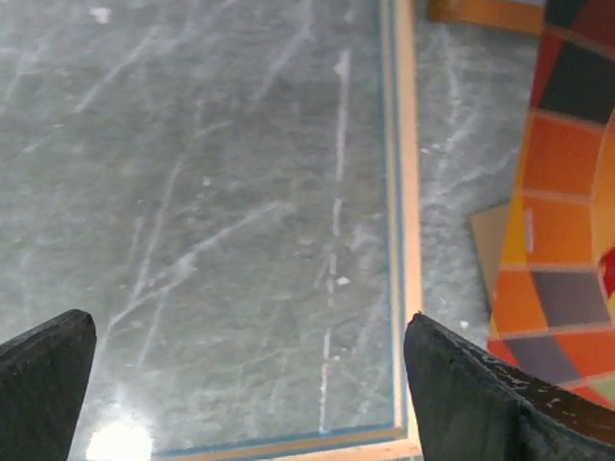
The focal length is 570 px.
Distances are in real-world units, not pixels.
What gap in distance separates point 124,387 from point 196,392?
5.2cm

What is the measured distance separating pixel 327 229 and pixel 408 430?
171 mm

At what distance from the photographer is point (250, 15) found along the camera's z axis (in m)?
0.41

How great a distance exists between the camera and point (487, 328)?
1.564 ft

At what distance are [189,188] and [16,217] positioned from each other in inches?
4.76

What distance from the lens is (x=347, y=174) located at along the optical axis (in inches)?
17.27

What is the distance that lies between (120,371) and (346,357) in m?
0.17

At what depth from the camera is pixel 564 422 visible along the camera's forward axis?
0.08 m

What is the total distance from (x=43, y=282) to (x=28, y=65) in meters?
0.15

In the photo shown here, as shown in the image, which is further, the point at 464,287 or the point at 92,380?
the point at 464,287

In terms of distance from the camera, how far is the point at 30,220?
37.7 cm

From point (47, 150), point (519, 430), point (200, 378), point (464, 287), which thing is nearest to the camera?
point (519, 430)

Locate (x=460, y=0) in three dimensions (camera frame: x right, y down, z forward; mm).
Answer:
(110, -167, 424)

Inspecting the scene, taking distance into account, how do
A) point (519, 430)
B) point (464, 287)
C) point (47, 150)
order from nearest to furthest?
point (519, 430), point (47, 150), point (464, 287)

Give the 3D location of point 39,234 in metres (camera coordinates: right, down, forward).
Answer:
(-0.186, 0.003, 0.379)

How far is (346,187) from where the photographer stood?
0.44 m

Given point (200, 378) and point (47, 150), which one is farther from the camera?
point (200, 378)

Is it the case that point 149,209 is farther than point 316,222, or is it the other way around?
point 316,222

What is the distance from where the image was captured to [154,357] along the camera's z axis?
1.320 feet

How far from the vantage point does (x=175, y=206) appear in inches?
15.90

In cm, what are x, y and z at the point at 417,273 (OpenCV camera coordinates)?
(8.3, 3.3, 43.8)

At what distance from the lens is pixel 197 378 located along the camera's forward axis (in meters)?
0.41

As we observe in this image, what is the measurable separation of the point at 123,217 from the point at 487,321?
0.998 ft
